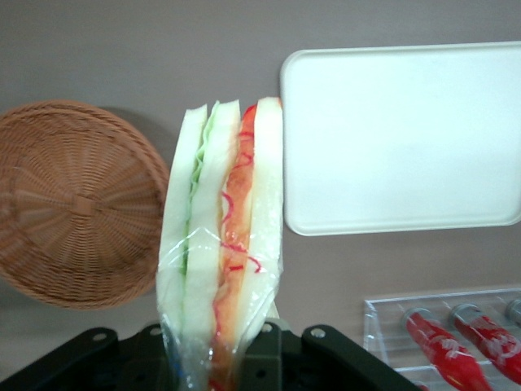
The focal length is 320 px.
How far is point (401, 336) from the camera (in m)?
0.546
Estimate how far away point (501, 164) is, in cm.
47.9
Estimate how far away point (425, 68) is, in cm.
44.4
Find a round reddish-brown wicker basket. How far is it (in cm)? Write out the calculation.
Position in the image: (84, 181)
Opposite edges: (84, 103), (84, 308)
Size in pixels = 308 - 103 = 205 px
Physical size ≈ 28.8 cm
Depth = focal length × physical size / size in pixels = 320 × 28.8 / 205 = 45.0 cm
